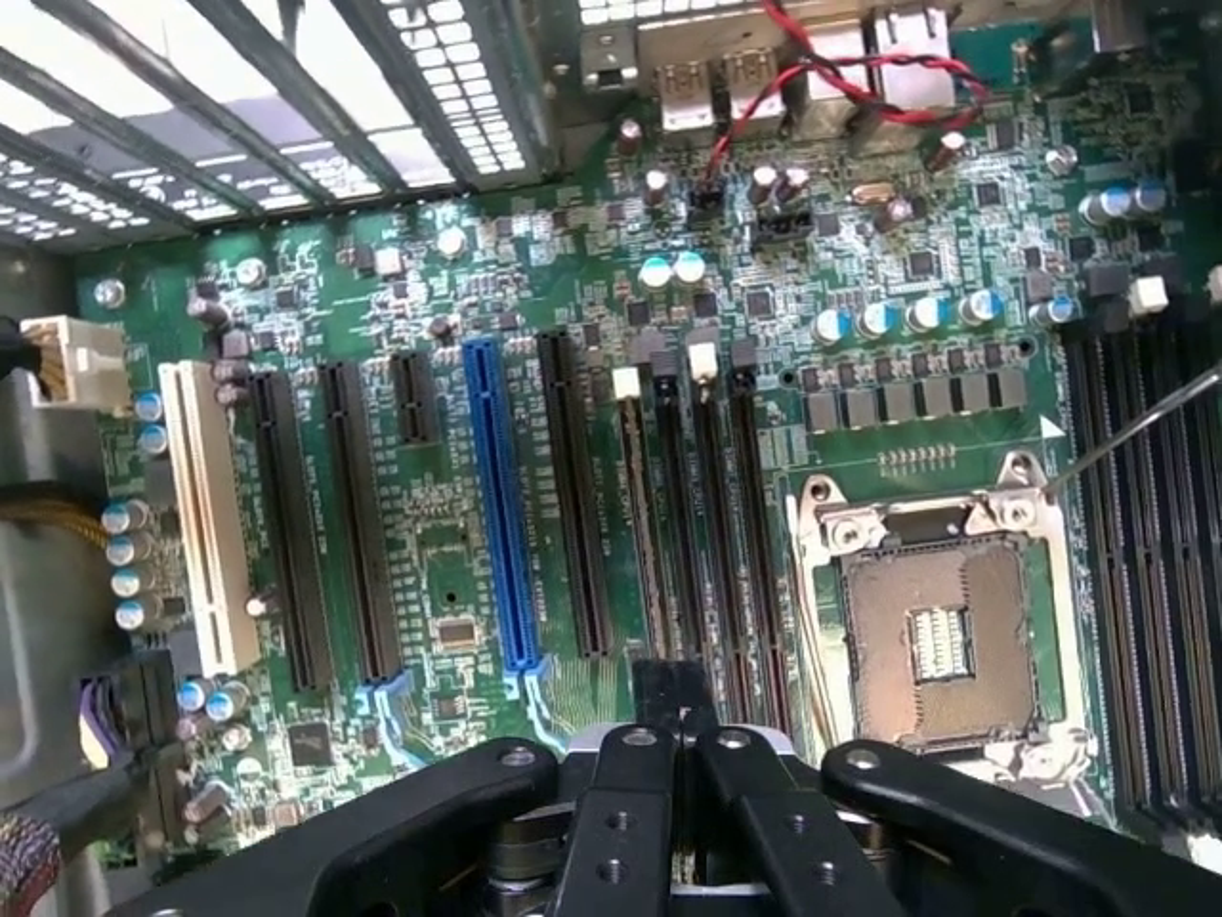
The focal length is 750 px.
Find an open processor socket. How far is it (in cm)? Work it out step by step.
Pixel: (938, 639)
Edge pixels: (815, 642), (1073, 613)
Span in pixels = √((1073 − 815)² + (642 − 613)²) = 260 px
Actual span ≈ 7.3 cm
Distance from the camera = focal length × actual span ÷ span in pixels = 750 × 7.3 ÷ 260 = 21.1 cm
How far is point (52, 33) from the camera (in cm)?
11.9
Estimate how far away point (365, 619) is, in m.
0.207
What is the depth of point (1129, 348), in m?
0.203
